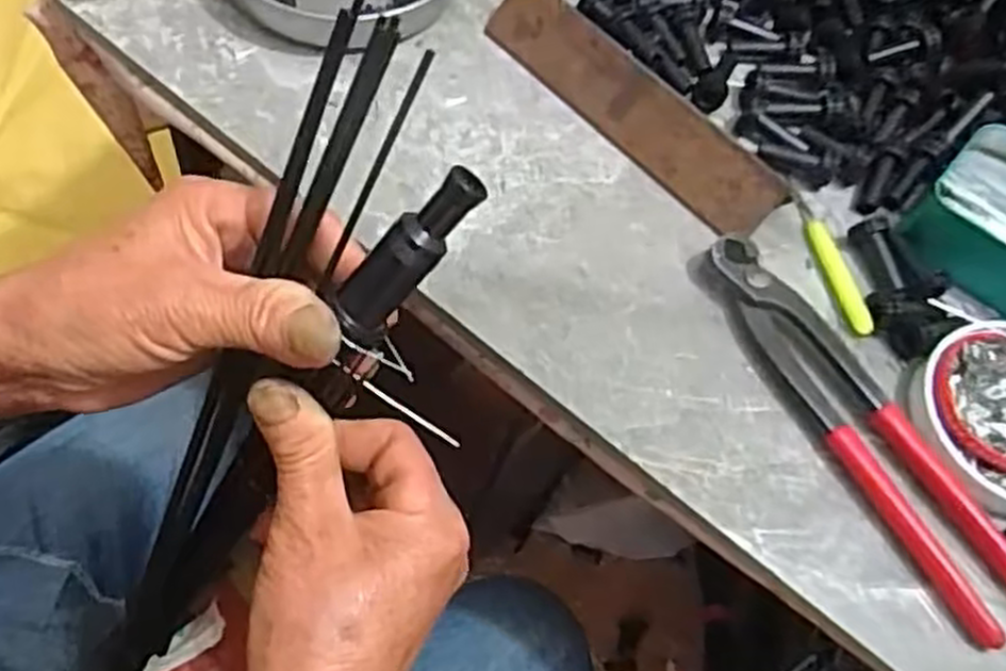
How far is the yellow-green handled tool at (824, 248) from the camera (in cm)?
41.1
